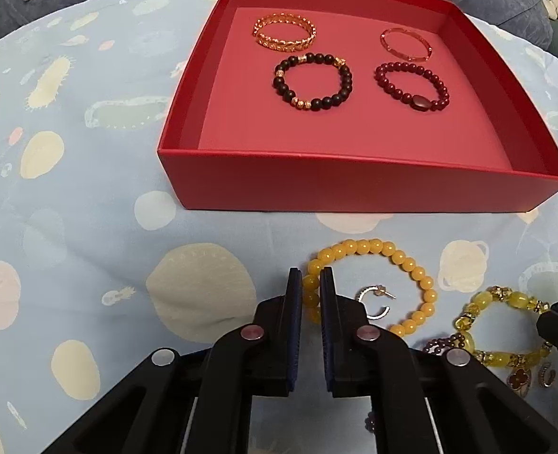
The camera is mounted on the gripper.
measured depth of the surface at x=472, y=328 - 0.130 metres
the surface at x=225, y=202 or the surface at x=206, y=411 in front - the surface at x=206, y=411
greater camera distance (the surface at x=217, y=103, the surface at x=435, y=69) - the surface at x=435, y=69
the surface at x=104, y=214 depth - 0.147 metres
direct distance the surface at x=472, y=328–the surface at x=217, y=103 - 0.211 metres
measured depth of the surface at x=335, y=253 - 0.143 metres
